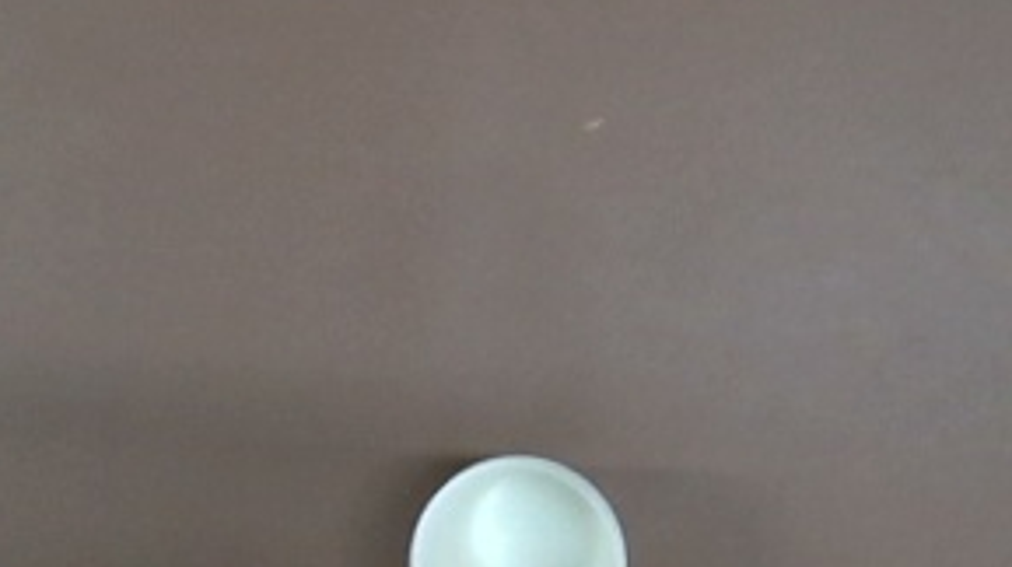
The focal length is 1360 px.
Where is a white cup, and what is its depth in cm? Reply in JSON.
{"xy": [520, 544], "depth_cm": 52.4}
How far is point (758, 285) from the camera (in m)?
0.555
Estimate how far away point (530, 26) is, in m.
0.556
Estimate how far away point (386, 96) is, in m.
0.560
